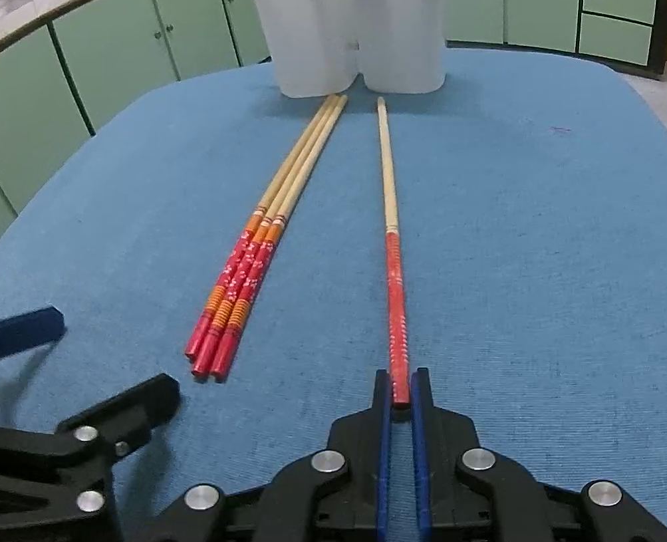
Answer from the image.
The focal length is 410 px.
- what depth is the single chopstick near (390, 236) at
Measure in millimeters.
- about 176 mm
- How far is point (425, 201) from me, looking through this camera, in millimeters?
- about 195 mm
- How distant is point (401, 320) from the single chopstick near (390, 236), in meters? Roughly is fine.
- about 0.05 m
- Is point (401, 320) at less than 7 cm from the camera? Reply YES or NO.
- NO
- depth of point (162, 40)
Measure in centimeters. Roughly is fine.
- about 145 cm
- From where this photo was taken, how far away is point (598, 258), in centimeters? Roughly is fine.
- about 15 cm
